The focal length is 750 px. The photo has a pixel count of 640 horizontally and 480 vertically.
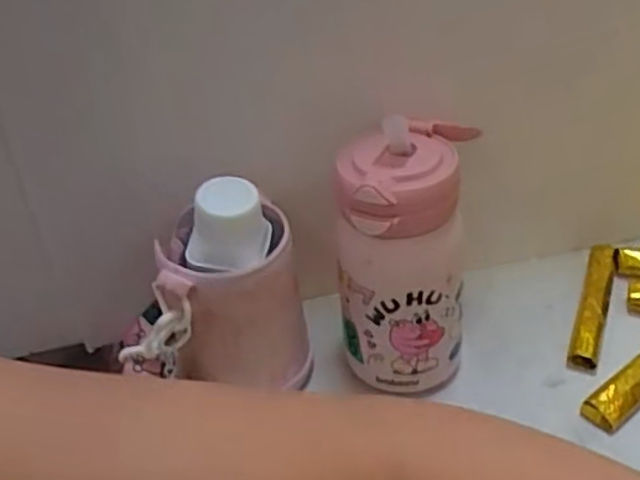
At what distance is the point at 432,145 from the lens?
459mm

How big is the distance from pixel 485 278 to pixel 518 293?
36mm

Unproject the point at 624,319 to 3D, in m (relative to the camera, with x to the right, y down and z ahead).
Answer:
(0.235, 0.062, 0.573)

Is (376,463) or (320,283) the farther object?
(320,283)

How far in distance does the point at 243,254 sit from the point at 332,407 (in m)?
0.165

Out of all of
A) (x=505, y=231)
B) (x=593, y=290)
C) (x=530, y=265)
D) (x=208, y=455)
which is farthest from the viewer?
(x=505, y=231)

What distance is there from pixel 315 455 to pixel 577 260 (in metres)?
0.391

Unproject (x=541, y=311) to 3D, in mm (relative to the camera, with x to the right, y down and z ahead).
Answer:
(172, 55, 578)

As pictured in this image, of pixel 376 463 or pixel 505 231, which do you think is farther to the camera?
pixel 505 231

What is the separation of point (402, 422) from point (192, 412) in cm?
8.7

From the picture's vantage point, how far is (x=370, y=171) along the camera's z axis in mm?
440

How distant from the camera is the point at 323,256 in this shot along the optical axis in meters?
0.584

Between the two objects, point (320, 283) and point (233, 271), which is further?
point (320, 283)

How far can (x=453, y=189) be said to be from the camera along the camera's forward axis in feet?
1.482

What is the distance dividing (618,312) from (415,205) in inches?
9.59

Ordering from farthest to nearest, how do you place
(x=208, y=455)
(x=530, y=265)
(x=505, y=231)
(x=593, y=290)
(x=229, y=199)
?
(x=505, y=231) > (x=530, y=265) > (x=593, y=290) > (x=229, y=199) > (x=208, y=455)

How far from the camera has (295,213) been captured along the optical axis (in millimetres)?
618

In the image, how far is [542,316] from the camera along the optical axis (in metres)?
0.575

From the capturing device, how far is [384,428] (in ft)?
0.996

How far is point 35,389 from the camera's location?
0.846 feet

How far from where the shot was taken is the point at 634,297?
571mm

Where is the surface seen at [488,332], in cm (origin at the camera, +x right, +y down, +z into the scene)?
(13.0, 7.1, 57.7)

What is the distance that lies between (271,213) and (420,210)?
4.35 inches
